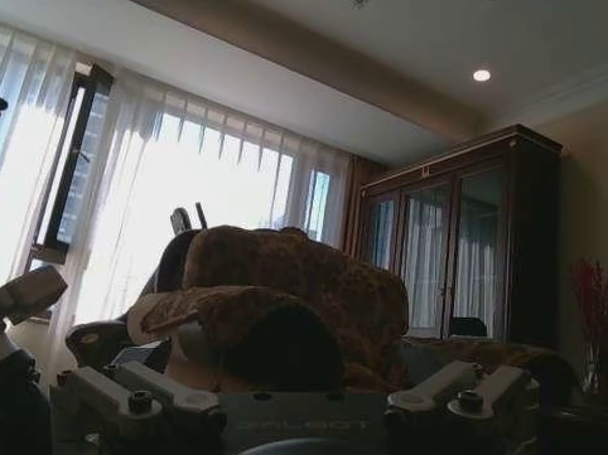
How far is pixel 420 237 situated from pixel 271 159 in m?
1.359

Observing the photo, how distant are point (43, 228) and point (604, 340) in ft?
11.023

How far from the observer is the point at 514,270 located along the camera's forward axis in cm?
290.4

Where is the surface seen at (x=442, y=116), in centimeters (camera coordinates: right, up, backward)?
(103.8, 84.2, -385.5)

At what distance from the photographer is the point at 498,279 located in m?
2.948

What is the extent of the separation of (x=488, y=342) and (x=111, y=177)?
2748 millimetres

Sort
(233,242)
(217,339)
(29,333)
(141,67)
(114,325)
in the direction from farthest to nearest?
(141,67)
(29,333)
(114,325)
(233,242)
(217,339)

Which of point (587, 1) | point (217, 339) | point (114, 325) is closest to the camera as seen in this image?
point (217, 339)

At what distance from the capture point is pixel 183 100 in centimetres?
379.4

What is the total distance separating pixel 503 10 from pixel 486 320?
1756 millimetres

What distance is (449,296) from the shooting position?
3.242 meters

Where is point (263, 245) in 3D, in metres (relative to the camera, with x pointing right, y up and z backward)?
(-0.156, -0.066, -1.839)

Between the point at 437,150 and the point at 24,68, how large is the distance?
3.136 meters

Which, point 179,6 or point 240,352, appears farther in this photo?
point 179,6

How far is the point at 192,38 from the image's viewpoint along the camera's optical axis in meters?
3.031

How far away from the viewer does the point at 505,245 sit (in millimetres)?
2960

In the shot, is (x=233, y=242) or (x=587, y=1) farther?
(x=587, y=1)

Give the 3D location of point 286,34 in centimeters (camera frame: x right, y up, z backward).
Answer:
(-11.5, 124.6, -320.4)

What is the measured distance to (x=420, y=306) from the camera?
348.6 cm

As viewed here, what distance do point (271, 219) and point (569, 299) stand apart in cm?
211.5

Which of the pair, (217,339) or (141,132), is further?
(141,132)

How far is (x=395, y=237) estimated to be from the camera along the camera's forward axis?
12.636 feet

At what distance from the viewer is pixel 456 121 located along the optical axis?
3.919 meters
